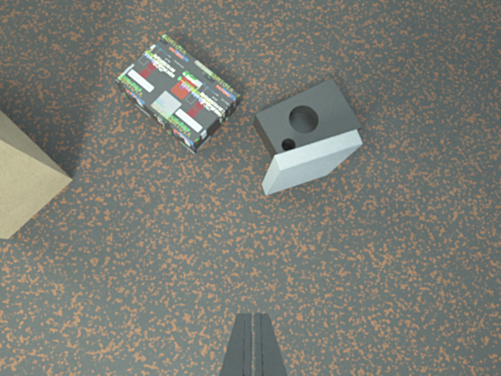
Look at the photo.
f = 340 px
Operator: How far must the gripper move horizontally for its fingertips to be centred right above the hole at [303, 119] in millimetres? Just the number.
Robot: 170
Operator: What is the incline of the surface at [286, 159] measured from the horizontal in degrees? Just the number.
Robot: 0
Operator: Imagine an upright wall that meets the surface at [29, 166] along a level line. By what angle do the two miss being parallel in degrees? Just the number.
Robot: 0
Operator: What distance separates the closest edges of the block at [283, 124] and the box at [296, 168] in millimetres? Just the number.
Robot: 4
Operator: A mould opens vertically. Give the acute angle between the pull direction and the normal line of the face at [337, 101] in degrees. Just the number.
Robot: 0
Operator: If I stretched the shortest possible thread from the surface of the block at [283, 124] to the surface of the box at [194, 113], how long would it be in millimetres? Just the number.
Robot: 24
